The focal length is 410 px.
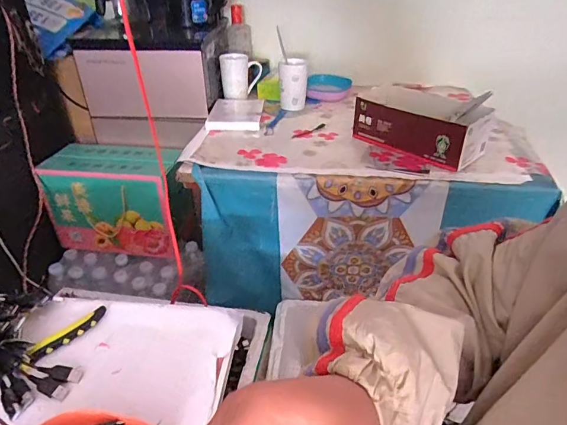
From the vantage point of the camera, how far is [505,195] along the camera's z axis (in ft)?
2.518

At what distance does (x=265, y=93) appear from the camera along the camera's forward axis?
114.0cm

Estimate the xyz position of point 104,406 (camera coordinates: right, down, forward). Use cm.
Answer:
(-18.2, 19.9, 42.2)

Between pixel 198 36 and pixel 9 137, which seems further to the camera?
pixel 198 36

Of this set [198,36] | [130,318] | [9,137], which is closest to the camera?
[130,318]

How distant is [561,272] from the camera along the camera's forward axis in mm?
253

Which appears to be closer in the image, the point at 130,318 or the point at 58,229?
the point at 130,318

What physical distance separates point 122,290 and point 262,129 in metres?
0.507

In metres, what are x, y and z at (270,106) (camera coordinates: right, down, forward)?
(-0.034, -0.277, 1.076)

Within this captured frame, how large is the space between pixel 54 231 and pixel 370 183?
2.671 feet

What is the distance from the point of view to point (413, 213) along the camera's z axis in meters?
0.788

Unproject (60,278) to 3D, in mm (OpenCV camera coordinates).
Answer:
(-555, 165, 1030)

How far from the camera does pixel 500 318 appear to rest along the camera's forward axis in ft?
1.017

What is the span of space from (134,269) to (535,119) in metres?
1.398

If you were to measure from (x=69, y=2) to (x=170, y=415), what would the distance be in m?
1.119

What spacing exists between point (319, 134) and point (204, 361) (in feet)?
2.062

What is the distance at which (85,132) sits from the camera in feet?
3.516

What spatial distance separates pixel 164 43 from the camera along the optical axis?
1.056 metres

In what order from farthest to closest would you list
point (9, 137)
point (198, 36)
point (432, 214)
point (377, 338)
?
point (198, 36)
point (9, 137)
point (432, 214)
point (377, 338)

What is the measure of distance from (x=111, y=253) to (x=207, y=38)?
1.984 feet

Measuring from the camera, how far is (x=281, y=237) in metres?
0.875

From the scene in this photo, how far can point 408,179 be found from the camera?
77.4 centimetres

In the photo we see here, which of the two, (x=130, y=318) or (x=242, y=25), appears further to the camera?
(x=242, y=25)
